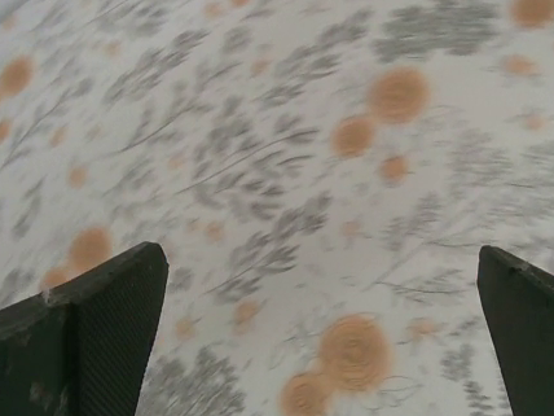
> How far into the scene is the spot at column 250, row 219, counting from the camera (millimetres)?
362 mm
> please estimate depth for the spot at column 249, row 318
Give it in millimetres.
345 mm
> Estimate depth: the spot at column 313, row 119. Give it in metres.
0.361 m
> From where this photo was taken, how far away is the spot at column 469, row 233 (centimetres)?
30.3 cm
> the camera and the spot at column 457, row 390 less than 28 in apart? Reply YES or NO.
YES
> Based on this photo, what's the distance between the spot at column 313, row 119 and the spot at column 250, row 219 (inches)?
3.3 in
